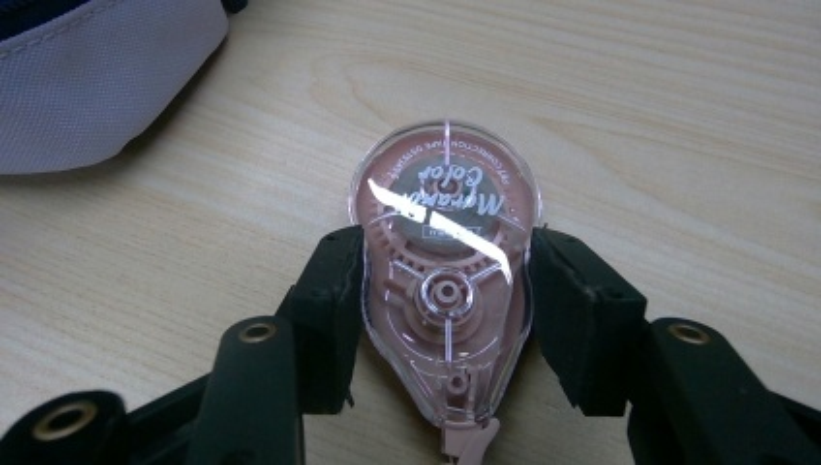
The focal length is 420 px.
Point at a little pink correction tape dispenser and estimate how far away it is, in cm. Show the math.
Pixel: (446, 206)
Edge pixels: (426, 418), (451, 123)
Apparent span = sqrt((451 - 426)**2 + (418 - 123)**2) = 296 px
Real span ~ 6.7 cm
Distance = focal length * real span / apparent span = 420 * 6.7 / 296 = 9.5 cm
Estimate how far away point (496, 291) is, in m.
0.087
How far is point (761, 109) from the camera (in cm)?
14.7
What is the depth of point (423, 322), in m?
0.084
